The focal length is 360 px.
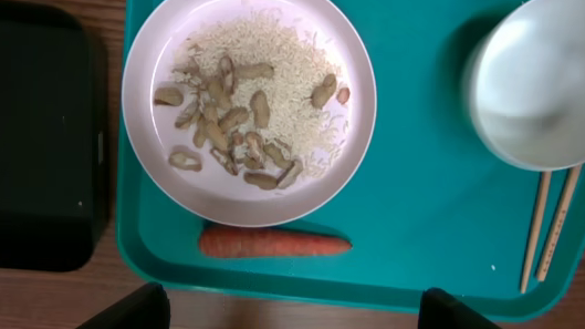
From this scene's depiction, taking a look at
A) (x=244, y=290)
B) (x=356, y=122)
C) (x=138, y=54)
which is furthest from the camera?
(x=244, y=290)

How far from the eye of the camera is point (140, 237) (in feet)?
1.007

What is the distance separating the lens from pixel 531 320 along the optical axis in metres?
0.358

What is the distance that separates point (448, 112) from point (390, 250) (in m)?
0.132

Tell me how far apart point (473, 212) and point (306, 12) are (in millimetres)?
226

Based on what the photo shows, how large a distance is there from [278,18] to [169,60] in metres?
0.085

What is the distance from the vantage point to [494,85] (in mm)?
287

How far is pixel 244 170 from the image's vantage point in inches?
11.49

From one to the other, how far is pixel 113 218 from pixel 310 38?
21.8cm

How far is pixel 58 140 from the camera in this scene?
11.03 inches

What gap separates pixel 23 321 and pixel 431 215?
379 millimetres

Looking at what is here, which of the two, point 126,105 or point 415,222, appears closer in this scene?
point 126,105

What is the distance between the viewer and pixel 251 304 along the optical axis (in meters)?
0.331

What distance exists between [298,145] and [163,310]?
0.204 m

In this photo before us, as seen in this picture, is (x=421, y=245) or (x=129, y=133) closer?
(x=129, y=133)

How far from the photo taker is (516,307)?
34.2 cm

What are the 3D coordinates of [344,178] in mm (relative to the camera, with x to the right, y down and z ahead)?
(42, 12, 287)

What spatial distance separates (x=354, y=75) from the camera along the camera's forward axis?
27.5 centimetres

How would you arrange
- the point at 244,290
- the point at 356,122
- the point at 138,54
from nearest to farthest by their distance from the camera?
the point at 138,54, the point at 356,122, the point at 244,290

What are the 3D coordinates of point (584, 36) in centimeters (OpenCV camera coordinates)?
(21.1, -9.3, 25.8)

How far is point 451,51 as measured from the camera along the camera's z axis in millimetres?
289

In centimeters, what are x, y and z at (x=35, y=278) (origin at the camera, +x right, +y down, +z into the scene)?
(-22.3, 9.9, 30.8)

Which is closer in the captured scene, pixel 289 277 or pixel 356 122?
pixel 356 122
